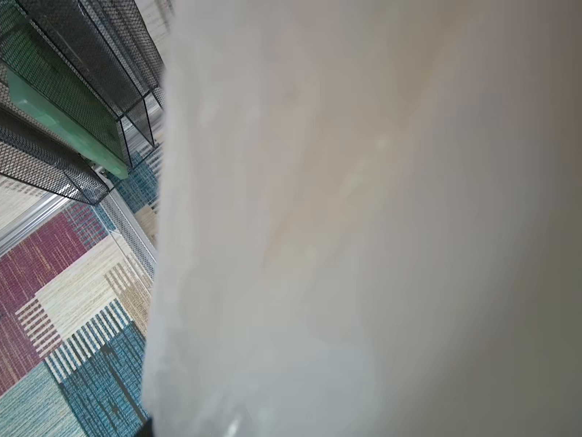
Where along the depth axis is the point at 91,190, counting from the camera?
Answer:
50.7 cm.
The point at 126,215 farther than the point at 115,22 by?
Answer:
17.6 cm.
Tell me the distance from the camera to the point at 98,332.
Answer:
56.7 cm.
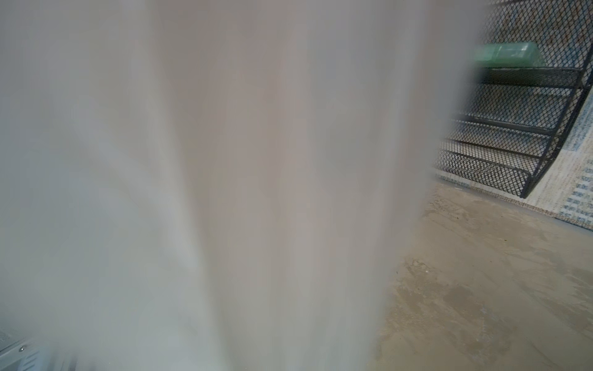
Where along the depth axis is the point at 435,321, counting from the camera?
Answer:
28.5 cm.
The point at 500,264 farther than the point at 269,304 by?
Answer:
9.8 cm.
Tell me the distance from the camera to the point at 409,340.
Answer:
27.2 cm.
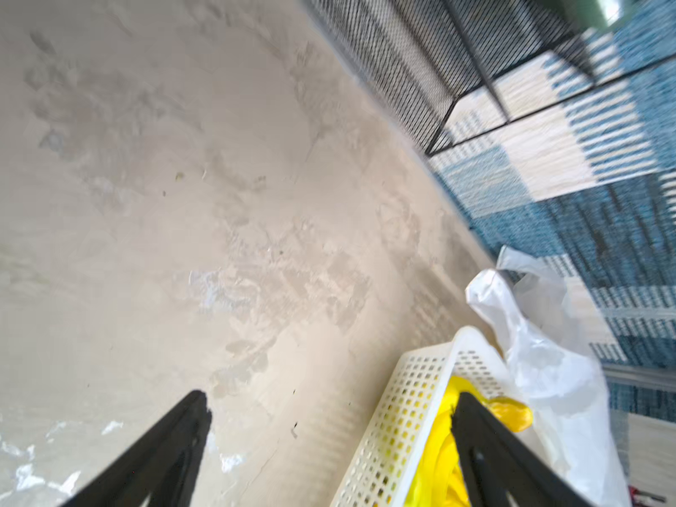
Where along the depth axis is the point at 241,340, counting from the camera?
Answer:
28.7 cm.
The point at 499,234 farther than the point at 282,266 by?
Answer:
27.2 cm.
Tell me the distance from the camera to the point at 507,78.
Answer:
38.1 cm.
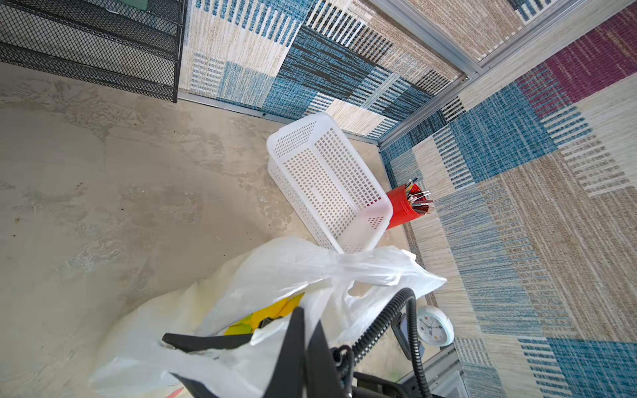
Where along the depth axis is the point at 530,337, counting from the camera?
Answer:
59.7 cm.
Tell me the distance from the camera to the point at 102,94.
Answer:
46.1 cm.
